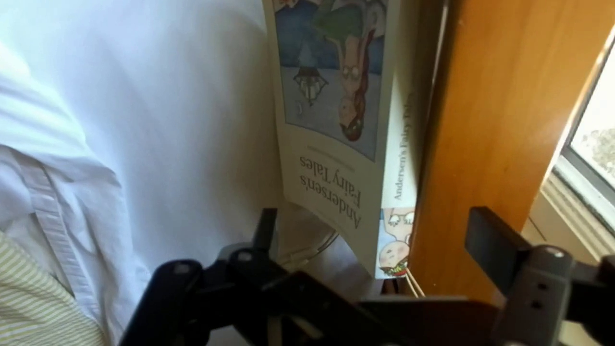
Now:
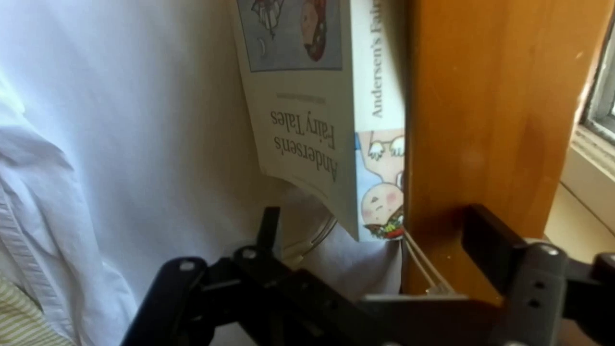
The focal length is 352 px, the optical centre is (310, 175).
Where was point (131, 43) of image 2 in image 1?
[185, 91]
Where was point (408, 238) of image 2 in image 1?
[409, 275]
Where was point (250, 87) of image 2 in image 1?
[283, 133]
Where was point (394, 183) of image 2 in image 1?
[403, 241]
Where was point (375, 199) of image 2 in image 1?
[389, 251]
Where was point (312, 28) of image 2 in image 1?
[350, 119]
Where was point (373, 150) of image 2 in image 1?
[392, 219]
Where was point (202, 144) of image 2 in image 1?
[234, 171]
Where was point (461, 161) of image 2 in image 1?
[451, 227]
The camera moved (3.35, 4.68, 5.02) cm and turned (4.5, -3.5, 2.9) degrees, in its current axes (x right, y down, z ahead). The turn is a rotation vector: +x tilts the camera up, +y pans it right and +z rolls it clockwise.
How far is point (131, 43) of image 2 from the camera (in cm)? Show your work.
In image 1: (185, 91)
Lens distortion: small
Corrected for the turn = (185, 91) rotated by (-4.5, 3.5, -2.9) degrees = (207, 127)
Parallax in y = 127 − 43 = 84 px
Pixels from centre = 127 − 175 = -48 px
Depth = (focal length × move down − pixels from centre × move ahead) ÷ parallax = (352 × 4.68 − (-48) × 5.02) ÷ 84 = (1647.36 − (-240.96)) ÷ 84 = 1888.32 ÷ 84 = 22.5 cm
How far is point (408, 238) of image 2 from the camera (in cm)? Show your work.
In image 1: (409, 275)
Lens distortion: small
Corrected for the turn = (409, 275) rotated by (-4.5, 3.5, -2.9) degrees = (441, 302)
Parallax in y = 302 − 238 = 64 px
Pixels from centre = 302 − 175 = 127 px
Depth = (focal length × move down − pixels from centre × move ahead) ÷ parallax = (352 × 4.68 − 127 × 5.02) ÷ 64 = (1647.36 − 637.54) ÷ 64 = 1009.82 ÷ 64 = 15.8 cm
